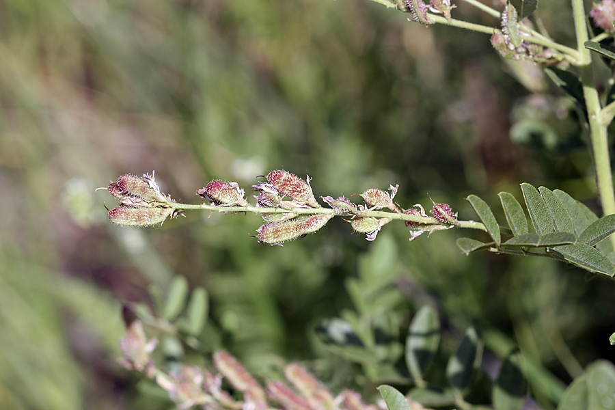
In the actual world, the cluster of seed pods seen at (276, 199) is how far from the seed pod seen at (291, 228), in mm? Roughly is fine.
10 millimetres
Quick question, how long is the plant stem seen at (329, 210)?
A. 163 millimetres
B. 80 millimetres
B. 80 millimetres
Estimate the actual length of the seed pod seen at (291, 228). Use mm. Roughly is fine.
20 millimetres
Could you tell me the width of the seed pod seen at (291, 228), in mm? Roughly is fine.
5 millimetres
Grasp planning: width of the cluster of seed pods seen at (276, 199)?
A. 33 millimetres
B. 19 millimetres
B. 19 millimetres
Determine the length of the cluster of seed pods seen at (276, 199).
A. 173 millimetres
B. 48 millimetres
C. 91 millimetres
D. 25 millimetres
C. 91 millimetres
